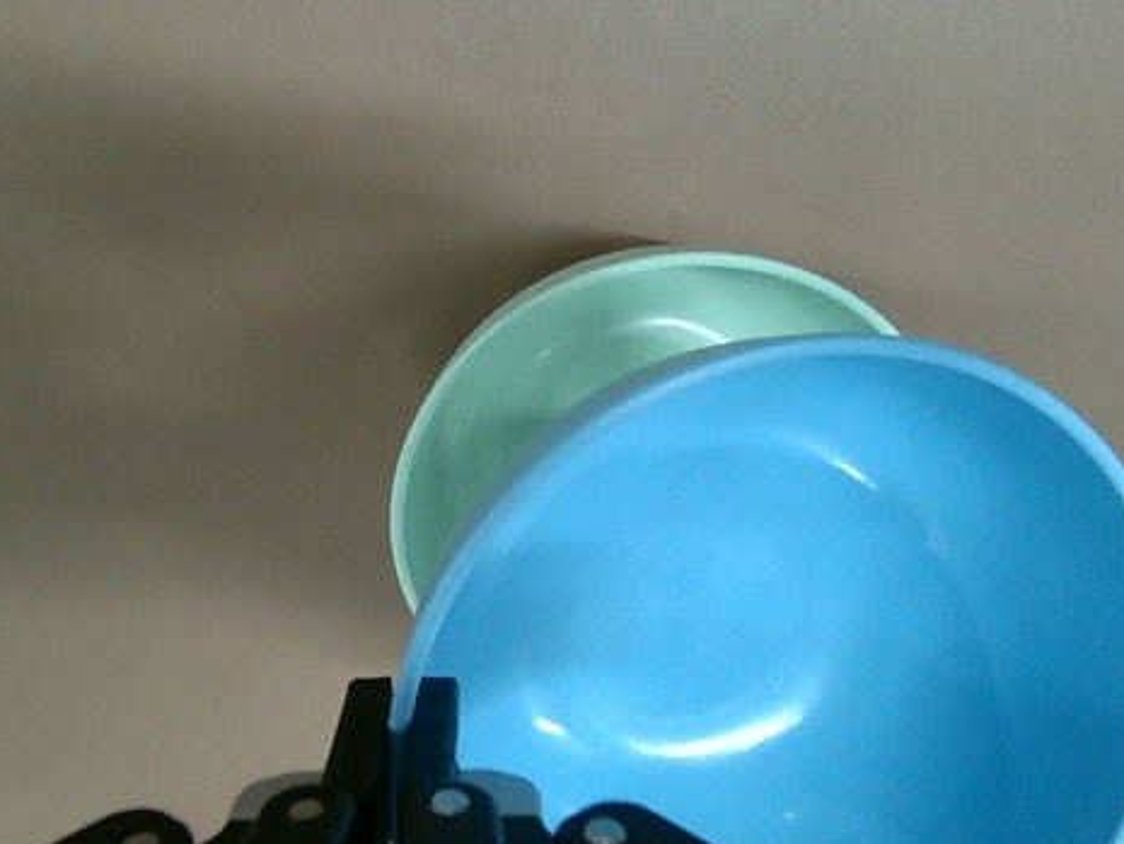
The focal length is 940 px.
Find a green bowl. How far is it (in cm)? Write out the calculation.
Location: (562, 380)
Edges: (392, 495), (790, 266)
Size in the image = sqrt((790 - 392)^2 + (495 - 266)^2) = 459 px
True size: about 11.0 cm
Distance from the camera = focal length * true size / size in the image = 940 * 11.0 / 459 = 22.5 cm
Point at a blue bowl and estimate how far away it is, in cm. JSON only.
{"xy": [818, 634], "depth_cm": 19.0}
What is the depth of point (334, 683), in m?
0.306
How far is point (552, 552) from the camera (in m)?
0.181
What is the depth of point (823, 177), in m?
0.243
